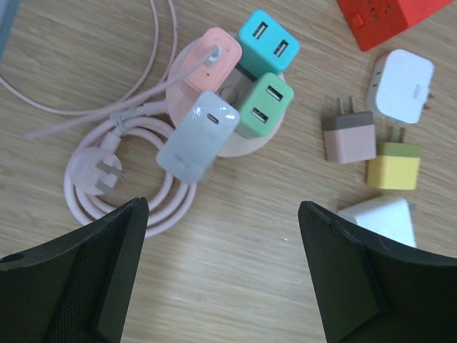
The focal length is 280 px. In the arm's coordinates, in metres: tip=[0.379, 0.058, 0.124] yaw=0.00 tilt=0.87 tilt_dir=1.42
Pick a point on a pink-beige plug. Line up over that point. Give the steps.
Pink-beige plug: at (350, 132)
Where the gripper would land: (203, 191)
Error right in the image ≈ 0.128 m
Error up in the image ≈ 0.053 m
Image right, in the arm's axes = (cos(yaw), sin(yaw)) = (cos(0.00), sin(0.00)) = (1.000, 0.000)
Image up, in the arm's axes = (-sin(yaw), cos(yaw)) = (0.000, 1.000)
Move = error right * image right + error up * image up = 0.128 * (1.000, 0.000) + 0.053 * (0.000, 1.000) = (0.128, 0.053) m
Target = tip + move = (0.379, 0.058) + (0.128, 0.053) = (0.507, 0.111) m
Distance to move = sqrt(0.128^2 + 0.053^2) = 0.139 m
Lined up before the move (within 0.02 m)? 0.139 >= 0.02, so no
